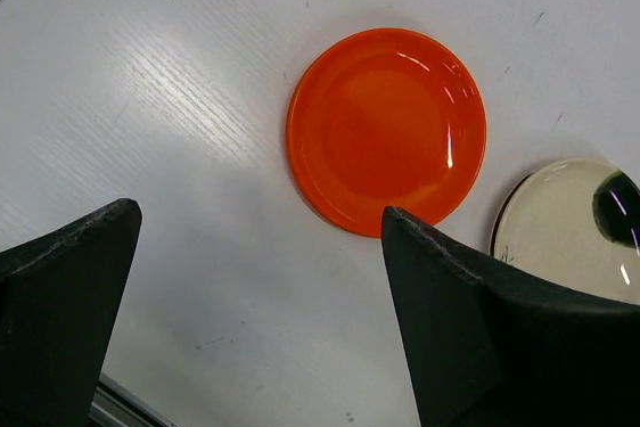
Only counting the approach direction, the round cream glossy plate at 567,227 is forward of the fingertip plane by 11 cm.
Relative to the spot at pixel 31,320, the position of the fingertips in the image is higher.
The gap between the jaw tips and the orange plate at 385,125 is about 21 cm.
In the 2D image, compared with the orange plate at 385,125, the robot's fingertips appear lower.
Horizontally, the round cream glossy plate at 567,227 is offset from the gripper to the right.
